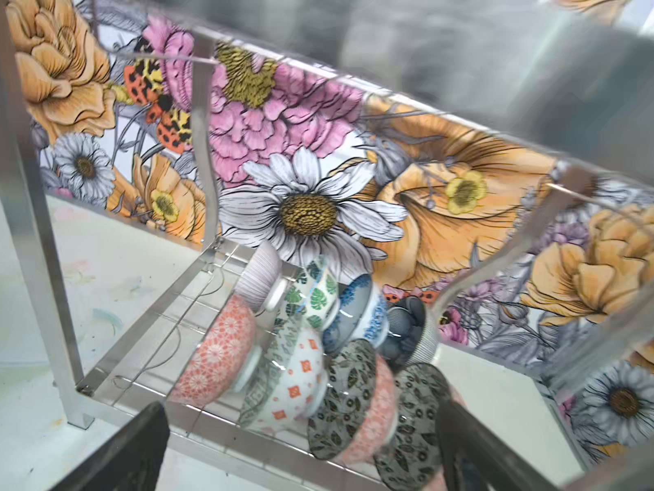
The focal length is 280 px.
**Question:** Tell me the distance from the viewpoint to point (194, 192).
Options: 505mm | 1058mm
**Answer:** 505mm

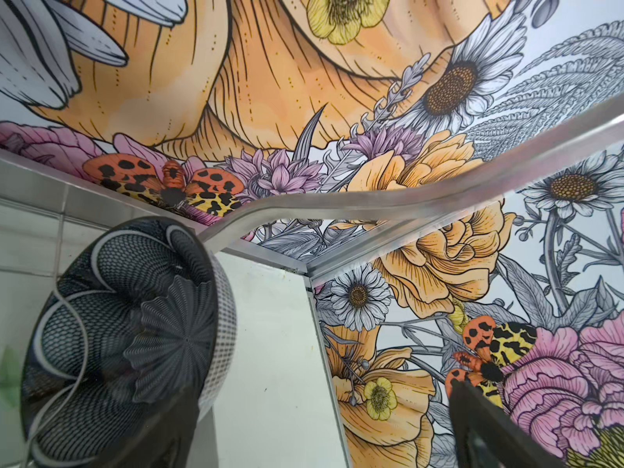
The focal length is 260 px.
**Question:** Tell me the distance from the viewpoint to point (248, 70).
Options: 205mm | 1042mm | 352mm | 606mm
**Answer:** 205mm

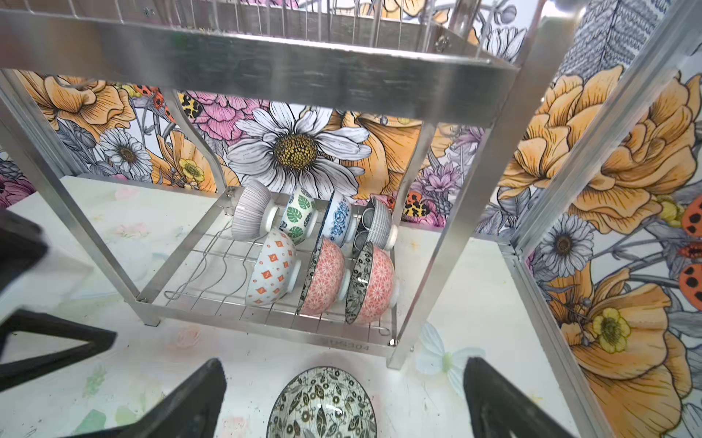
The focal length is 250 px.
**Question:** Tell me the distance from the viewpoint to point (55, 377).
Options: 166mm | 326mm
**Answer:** 326mm

